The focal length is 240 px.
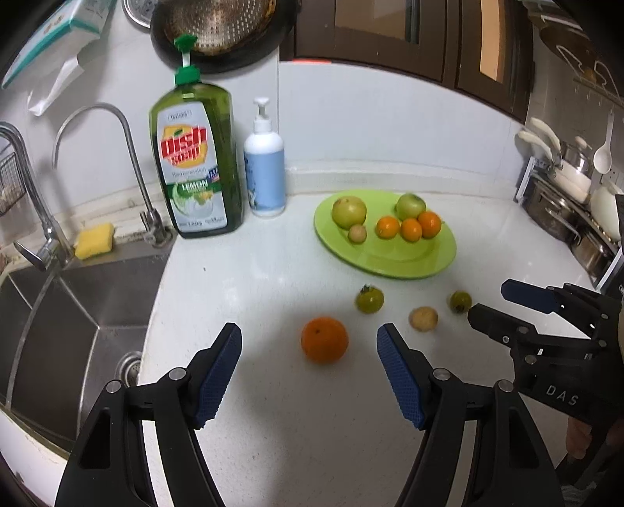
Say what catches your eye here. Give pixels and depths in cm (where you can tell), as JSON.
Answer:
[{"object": "yellow sponge", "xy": [94, 240]}, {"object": "white pump bottle", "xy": [265, 171], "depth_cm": 31.7}, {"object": "green tomato", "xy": [369, 299], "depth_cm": 23.2}, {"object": "tan fruit", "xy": [422, 318], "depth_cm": 21.9}, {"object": "steel sink", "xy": [78, 312]}, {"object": "green bottle", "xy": [196, 164], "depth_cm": 25.5}]

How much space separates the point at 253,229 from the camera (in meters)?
0.356

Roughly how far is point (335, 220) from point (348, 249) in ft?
0.187

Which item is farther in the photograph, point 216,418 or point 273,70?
point 273,70

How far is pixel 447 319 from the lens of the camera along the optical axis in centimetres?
23.8

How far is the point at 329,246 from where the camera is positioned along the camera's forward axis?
0.296 metres

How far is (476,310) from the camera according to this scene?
0.130 metres

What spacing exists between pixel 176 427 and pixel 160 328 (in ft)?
0.708

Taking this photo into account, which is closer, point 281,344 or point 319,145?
point 281,344

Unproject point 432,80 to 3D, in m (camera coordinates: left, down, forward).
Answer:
(-0.277, -0.413, 0.365)

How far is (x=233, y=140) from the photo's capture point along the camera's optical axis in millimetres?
278

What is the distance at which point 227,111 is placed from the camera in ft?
0.796

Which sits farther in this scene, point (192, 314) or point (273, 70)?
point (273, 70)

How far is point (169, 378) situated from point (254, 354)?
0.487 ft

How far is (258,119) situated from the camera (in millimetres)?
279

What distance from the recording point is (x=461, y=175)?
0.469m

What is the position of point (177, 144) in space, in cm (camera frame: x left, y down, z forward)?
(15.8, -14.4, 23.0)

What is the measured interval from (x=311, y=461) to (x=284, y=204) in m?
0.345
